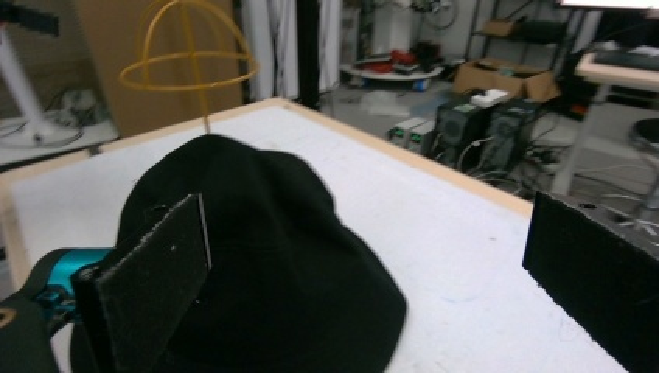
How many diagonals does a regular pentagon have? A regular pentagon has five diagonals.
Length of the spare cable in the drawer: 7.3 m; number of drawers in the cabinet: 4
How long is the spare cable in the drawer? The spare cable in the drawer is 7.3 m long.
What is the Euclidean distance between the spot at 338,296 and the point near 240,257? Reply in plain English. Around 8.4 cm.
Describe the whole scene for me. A black fabric hat rests on a white table with a pale wooden edge, between the two dark jaws of a gripper. A yellow wire frame stands at the far side of the table. Behind it is a cluttered room with cardboard boxes, computer equipment, cables and shelves.
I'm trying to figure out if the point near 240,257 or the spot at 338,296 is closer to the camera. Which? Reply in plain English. The point near 240,257 is closest.
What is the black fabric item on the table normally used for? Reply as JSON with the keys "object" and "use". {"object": "black hat", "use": "worn on the head for shade, warmth or style"}
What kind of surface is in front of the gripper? A white tabletop with a light wooden edge
